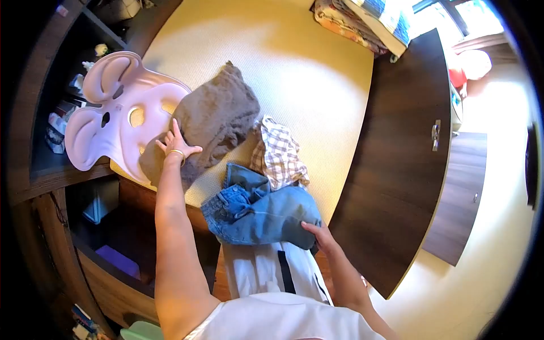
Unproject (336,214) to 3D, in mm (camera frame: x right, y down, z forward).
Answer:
(282, 212, 710)

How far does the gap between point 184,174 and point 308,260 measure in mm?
642

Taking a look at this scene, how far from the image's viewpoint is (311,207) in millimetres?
502

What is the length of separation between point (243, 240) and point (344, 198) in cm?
45.0

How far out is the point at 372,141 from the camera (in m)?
0.657

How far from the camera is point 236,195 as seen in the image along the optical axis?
569 mm

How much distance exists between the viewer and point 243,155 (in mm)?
624

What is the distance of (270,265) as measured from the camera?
1.866 feet

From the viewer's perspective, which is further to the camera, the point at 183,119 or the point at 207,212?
the point at 207,212

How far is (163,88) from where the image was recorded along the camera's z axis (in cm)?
51.4

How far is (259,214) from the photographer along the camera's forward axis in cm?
52.1

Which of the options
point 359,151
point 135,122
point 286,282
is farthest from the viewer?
point 359,151

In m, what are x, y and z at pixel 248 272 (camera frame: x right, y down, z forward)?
(-0.092, 0.401, 0.566)

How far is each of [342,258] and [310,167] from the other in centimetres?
36.7

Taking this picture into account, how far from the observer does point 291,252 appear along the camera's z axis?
0.691 metres

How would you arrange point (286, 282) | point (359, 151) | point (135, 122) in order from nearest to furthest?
1. point (286, 282)
2. point (135, 122)
3. point (359, 151)

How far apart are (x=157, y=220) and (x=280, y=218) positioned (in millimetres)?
349

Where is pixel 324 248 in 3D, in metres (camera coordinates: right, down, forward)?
(0.150, 0.236, 0.449)

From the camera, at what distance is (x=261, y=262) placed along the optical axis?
594mm

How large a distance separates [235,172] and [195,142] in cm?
17.2

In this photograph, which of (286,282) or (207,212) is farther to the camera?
(207,212)

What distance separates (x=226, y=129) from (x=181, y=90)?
23.8 centimetres
